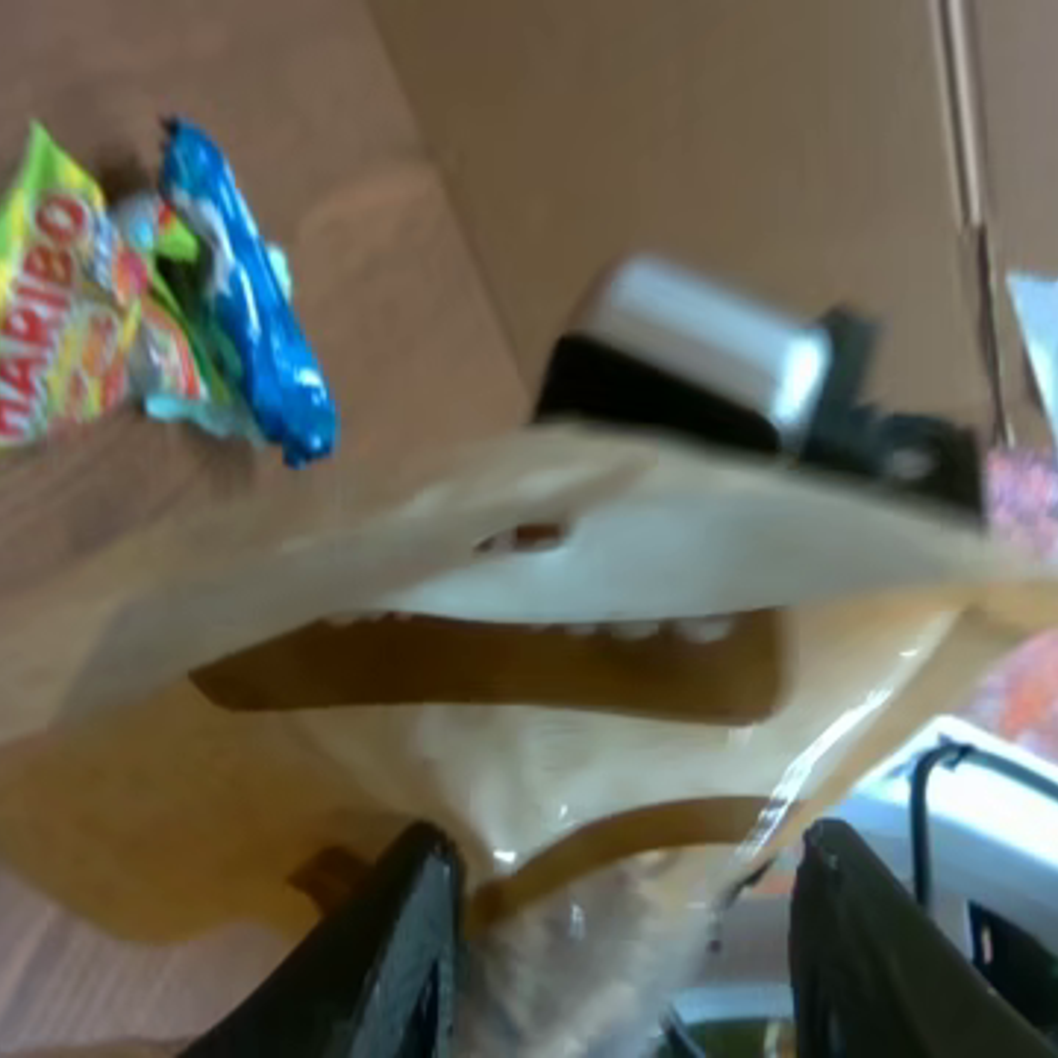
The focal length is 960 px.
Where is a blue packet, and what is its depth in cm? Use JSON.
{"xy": [280, 380], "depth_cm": 49.8}
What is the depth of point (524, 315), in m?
0.92
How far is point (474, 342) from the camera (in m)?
0.86
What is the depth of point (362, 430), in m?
0.68
